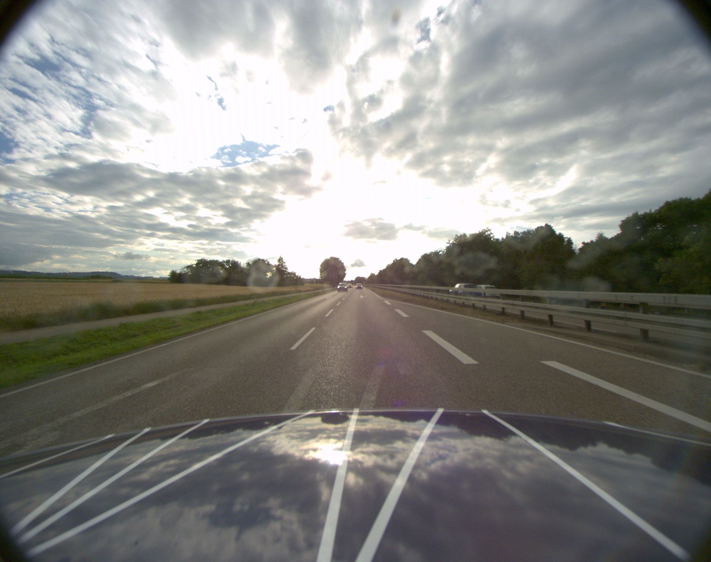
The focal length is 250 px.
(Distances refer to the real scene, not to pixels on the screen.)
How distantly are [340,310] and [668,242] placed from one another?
38.1 meters

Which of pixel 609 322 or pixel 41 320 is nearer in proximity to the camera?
pixel 609 322

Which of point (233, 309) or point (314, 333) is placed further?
point (233, 309)

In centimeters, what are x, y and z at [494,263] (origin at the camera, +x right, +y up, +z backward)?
(2306, 334, -4173)

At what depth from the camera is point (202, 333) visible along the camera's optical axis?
349 inches

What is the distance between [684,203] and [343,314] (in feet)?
131

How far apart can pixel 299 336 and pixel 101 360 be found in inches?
186

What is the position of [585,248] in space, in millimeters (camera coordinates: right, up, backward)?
(34305, 5237, -37450)

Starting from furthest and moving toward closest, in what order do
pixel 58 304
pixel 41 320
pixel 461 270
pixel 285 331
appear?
1. pixel 461 270
2. pixel 58 304
3. pixel 41 320
4. pixel 285 331

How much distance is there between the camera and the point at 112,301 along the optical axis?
682 inches

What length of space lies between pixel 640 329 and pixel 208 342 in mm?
10684

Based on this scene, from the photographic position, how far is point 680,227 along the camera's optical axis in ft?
88.6

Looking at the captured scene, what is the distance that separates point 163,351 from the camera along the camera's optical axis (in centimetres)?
662

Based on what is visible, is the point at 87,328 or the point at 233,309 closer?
the point at 87,328

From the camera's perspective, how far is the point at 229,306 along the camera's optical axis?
77.9 feet

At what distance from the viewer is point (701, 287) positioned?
66.4ft

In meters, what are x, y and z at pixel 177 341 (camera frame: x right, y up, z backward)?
(-5.64, -1.81, -7.86)

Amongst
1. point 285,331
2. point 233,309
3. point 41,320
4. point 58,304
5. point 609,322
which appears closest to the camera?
point 609,322

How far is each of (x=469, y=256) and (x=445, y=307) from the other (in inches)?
1076

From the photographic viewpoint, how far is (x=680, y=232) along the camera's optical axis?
87.7 feet

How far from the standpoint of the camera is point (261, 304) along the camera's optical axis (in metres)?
26.8

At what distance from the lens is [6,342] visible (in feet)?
29.7

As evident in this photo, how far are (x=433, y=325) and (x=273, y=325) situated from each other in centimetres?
630
